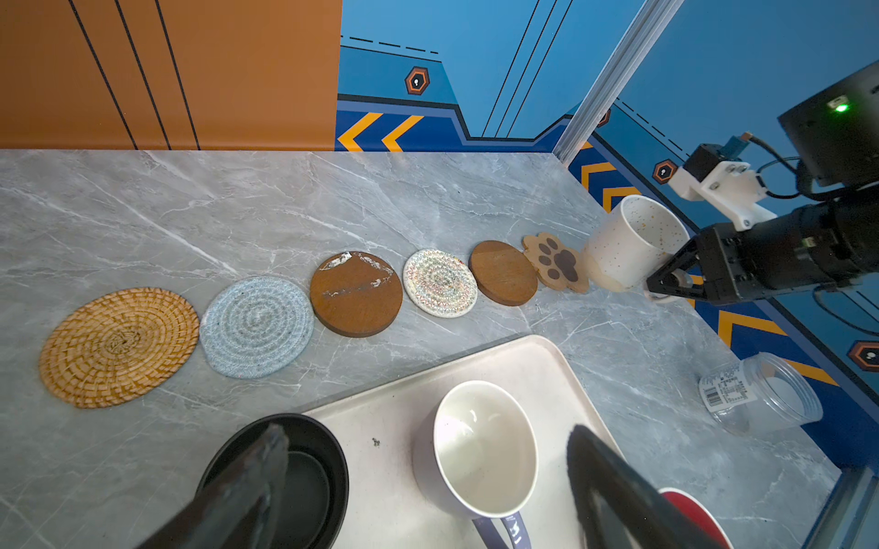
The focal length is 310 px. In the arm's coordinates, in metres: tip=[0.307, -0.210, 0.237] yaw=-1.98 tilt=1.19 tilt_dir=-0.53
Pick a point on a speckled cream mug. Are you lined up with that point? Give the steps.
Speckled cream mug: pixel (627, 243)
Where the gripper would land, going straight down: (345, 515)
Offset right in the image ≈ 0.267 m
Offset up in the image ≈ 0.229 m
Image right, in the arm's axes = (cos(yaw), sin(yaw)) = (cos(-1.98), sin(-1.98)) = (-0.398, -0.917)
Image up, in the arm's axes = (-sin(yaw), cos(yaw)) = (0.917, -0.398)
Move = offset right × image right + offset up × image up = 0.267 × (-0.398, -0.917) + 0.229 × (0.917, -0.398) = (0.104, -0.336) m
Target = tip + move = (0.307, -0.210) + (0.104, -0.336) = (0.411, -0.546) m
Length of the move = √(0.104² + (-0.336)²) = 0.352 m
Lined up (within 0.02 m)? 0.352 ≥ 0.02, so no
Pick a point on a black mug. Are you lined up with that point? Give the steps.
Black mug: pixel (309, 485)
Where the gripper would land, going straight down: (345, 515)
Offset right in the image ≈ -0.033 m
Offset up in the image ≈ 0.017 m
Image right, in the arm's axes = (cos(yaw), sin(yaw)) = (cos(-1.98), sin(-1.98)) = (-0.398, -0.917)
Image up, in the arm's axes = (-sin(yaw), cos(yaw)) = (0.917, -0.398)
Move = offset right × image right + offset up × image up = -0.033 × (-0.398, -0.917) + 0.017 × (0.917, -0.398) = (0.029, 0.023) m
Target = tip + move = (0.307, -0.210) + (0.029, 0.023) = (0.336, -0.187) m
Length of the move = √(0.029² + 0.023²) = 0.037 m
Lined up (within 0.02 m)? 0.037 ≥ 0.02, so no
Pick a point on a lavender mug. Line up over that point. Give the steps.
Lavender mug: pixel (480, 456)
Where the gripper would land, going straight down: (345, 515)
Offset right in the image ≈ 0.121 m
Offset up in the image ≈ 0.044 m
Image right, in the arm's axes = (cos(yaw), sin(yaw)) = (cos(-1.98), sin(-1.98)) = (-0.398, -0.917)
Image up, in the arm's axes = (-sin(yaw), cos(yaw)) = (0.917, -0.398)
Move = offset right × image right + offset up × image up = 0.121 × (-0.398, -0.917) + 0.044 × (0.917, -0.398) = (-0.008, -0.128) m
Target = tip + move = (0.307, -0.210) + (-0.008, -0.128) = (0.299, -0.338) m
Length of the move = √((-0.008)² + (-0.128)²) = 0.128 m
Lined up before the move (within 0.02 m)? 0.128 ≥ 0.02, so no
